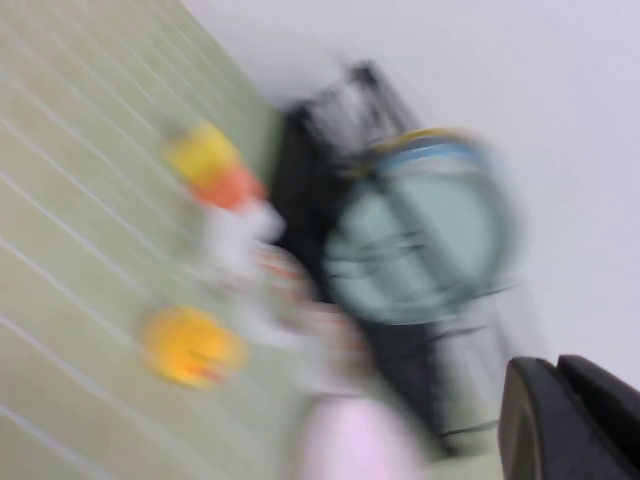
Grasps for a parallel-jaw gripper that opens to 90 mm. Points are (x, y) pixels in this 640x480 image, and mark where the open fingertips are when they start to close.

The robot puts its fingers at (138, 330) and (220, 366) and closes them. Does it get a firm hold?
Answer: Yes

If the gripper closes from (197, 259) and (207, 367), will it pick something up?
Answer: No

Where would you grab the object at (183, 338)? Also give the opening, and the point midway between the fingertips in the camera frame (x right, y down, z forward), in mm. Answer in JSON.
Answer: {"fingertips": [[184, 292], [197, 417]], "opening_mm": 87, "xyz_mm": [-79, 65, 380]}

